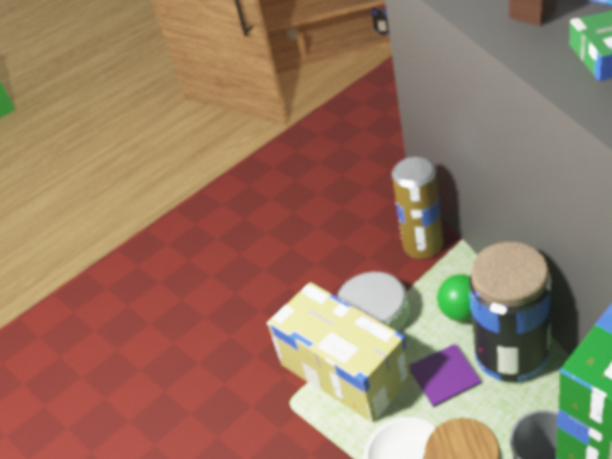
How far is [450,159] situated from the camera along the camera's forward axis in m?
0.989

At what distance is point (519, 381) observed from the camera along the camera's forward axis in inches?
35.16

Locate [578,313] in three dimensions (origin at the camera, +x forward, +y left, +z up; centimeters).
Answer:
(84.1, -28.7, -9.0)

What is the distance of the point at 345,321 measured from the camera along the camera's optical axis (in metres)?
0.909

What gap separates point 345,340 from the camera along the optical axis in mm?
891

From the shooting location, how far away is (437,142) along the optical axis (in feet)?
3.301

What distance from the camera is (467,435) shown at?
0.749 meters

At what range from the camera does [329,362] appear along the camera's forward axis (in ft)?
2.879

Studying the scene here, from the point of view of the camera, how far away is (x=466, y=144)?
0.926 meters

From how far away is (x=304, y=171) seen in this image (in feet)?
4.020
